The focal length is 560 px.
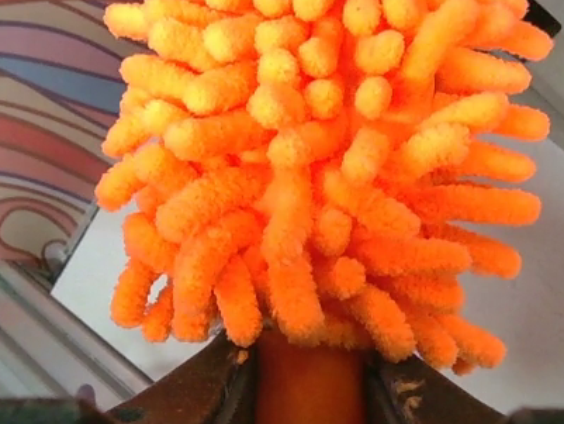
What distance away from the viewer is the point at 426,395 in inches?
3.29

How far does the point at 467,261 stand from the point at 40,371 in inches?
15.18

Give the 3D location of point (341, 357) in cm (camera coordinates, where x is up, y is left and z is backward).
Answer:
(-2.9, -1.2, -10.9)

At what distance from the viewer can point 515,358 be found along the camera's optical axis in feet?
0.902

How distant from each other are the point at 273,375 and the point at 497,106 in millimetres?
70

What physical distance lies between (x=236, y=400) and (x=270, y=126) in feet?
0.169

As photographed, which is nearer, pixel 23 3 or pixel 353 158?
pixel 353 158

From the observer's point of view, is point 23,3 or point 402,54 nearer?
point 402,54

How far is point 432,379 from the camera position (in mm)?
90

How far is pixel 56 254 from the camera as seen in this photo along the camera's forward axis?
50.0 centimetres

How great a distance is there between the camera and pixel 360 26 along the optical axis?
0.107 metres

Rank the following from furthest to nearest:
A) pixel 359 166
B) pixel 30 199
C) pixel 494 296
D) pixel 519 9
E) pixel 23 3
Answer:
pixel 30 199
pixel 23 3
pixel 494 296
pixel 519 9
pixel 359 166

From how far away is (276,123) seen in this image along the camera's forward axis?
0.351 ft

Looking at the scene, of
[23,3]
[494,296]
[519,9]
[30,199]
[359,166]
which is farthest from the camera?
[30,199]

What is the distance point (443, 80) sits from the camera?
4.54 inches

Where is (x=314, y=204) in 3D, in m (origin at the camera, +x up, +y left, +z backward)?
(0.001, -0.006, -0.109)

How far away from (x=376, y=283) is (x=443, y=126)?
3.4 cm

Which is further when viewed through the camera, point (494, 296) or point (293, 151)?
point (494, 296)

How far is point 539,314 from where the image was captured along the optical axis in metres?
0.277

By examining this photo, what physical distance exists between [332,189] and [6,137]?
0.389 m

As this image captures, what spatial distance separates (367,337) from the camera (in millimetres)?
109

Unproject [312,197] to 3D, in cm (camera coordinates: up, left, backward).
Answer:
(0.3, -0.6, -10.9)
